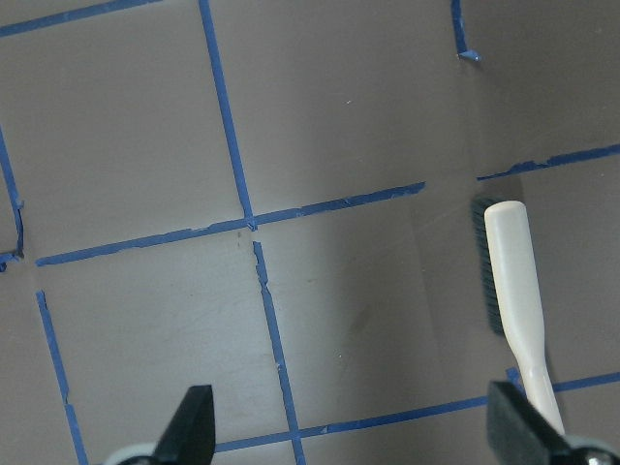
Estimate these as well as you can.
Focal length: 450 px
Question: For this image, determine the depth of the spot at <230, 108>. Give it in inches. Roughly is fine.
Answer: I'd estimate 18 in.

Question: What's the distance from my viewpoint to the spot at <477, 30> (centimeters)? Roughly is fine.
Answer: The depth is 44 cm.

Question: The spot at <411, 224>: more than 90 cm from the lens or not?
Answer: No.

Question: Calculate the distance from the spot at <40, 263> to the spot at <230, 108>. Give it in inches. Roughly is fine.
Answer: Around 10 in.

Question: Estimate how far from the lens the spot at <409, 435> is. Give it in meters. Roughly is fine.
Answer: Approximately 0.49 m.

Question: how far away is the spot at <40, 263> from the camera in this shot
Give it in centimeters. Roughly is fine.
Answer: I'd say 48 cm.

